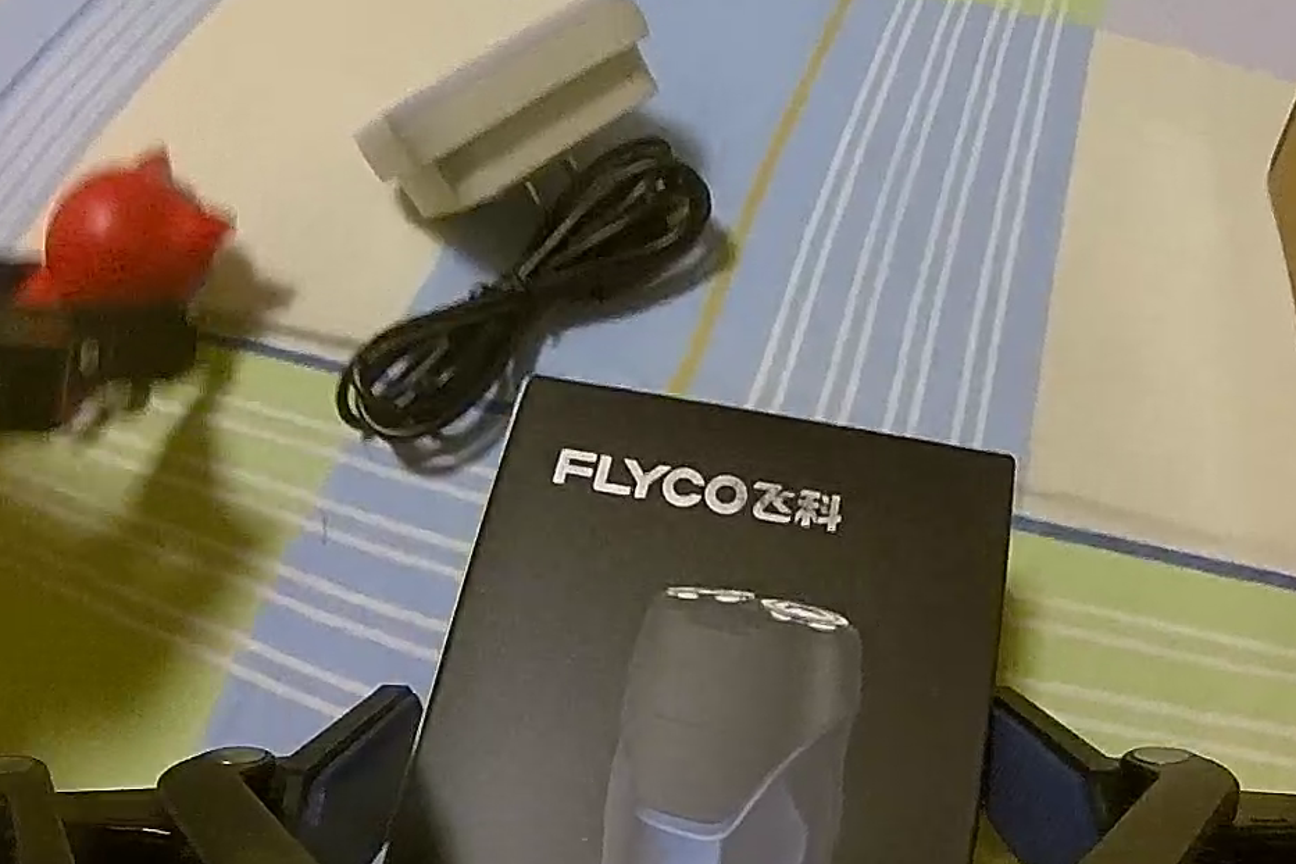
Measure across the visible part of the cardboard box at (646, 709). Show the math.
True size ≈ 6.9 cm
Endpoints: (439, 677), (979, 762)
Size in the image = √((979 - 439)² + (762 - 677)²) = 547 px
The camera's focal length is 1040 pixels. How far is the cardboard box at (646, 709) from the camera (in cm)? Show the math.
Distance from the camera = focal length · true size / size in the image = 1040 · 6.9 / 547 = 13.1 cm
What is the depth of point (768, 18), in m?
0.288
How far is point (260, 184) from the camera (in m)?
0.268
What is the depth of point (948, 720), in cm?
12.5
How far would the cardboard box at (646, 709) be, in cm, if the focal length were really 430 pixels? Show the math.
Distance from the camera = focal length · true size / size in the image = 430 · 6.9 / 547 = 5.4 cm
